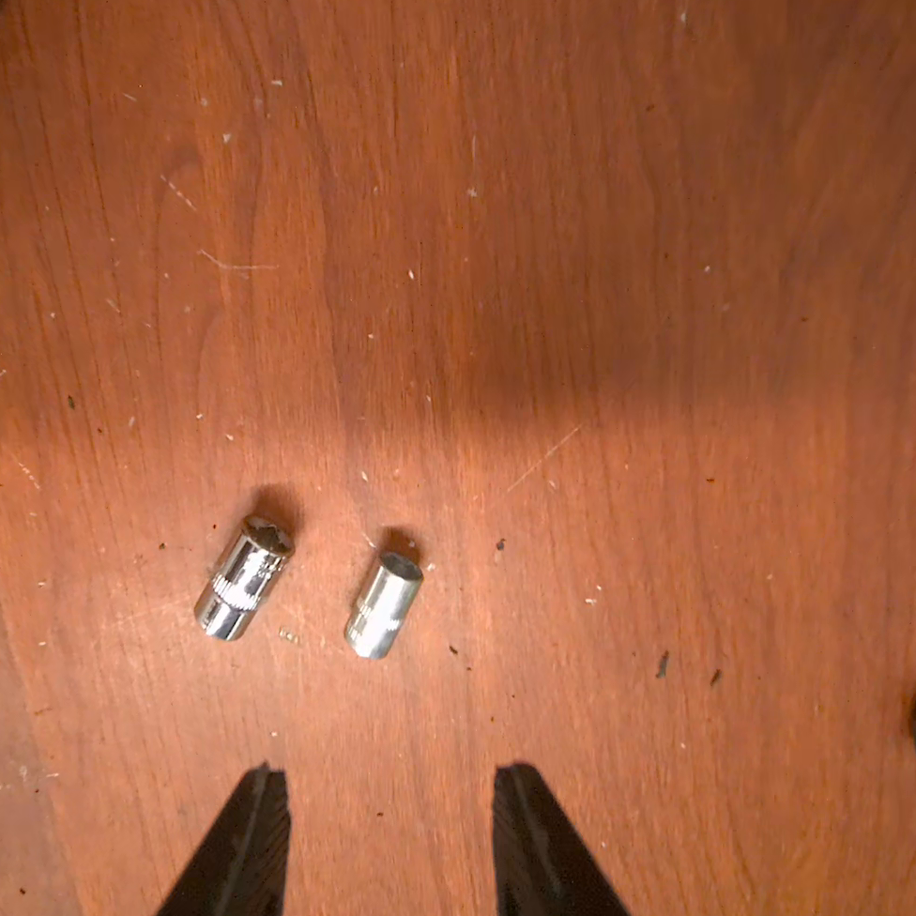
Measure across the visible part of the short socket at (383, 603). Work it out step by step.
True span ≈ 2.8 cm
Opposite edges: (361, 655), (405, 557)
Apparent span = √((405 − 361)² + (655 − 557)²) = 107 px
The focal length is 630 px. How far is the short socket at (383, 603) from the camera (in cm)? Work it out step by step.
Depth = focal length × true span / apparent span = 630 × 2.8 / 107 = 16.5 cm
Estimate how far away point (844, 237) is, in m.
0.153
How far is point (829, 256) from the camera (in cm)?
15.4
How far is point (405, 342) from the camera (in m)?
0.164
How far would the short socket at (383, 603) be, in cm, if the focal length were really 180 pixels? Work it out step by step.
Depth = focal length × true span / apparent span = 180 × 2.8 / 107 = 4.7 cm
